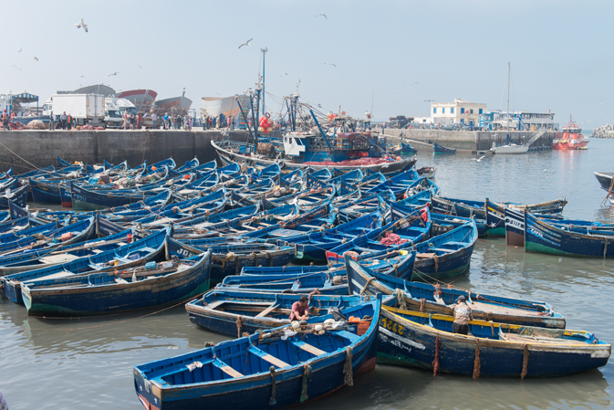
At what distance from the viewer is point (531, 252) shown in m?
22.0

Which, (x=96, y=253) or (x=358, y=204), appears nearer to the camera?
(x=96, y=253)

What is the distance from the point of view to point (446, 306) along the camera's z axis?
39.1 ft

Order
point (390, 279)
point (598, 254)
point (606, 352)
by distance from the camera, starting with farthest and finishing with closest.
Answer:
point (598, 254) → point (390, 279) → point (606, 352)

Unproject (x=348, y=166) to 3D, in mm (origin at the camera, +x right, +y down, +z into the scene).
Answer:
(3460, -3159, 40562)

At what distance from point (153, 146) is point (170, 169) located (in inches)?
302

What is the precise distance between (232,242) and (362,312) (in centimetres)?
799

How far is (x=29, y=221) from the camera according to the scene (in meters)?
20.6

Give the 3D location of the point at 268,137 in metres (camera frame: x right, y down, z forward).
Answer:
(-4.38, -7.72, 56.25)

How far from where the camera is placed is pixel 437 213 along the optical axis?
2441 centimetres

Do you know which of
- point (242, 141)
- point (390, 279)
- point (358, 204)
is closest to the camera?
point (390, 279)

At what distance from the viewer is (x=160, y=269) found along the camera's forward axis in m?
15.0

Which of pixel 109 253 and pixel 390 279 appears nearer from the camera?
pixel 390 279

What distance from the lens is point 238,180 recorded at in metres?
33.2

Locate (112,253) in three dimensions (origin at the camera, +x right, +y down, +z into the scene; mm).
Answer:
(-6623, 1648, 16766)

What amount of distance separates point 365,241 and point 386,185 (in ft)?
45.6

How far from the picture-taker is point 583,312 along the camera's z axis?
50.6 ft

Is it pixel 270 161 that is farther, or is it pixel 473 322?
pixel 270 161

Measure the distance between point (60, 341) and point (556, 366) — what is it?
39.6ft

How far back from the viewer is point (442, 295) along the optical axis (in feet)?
43.8

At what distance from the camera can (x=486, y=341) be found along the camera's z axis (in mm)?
10453

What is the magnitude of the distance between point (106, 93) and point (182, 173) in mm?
39335

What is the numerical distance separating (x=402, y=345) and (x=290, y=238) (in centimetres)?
809
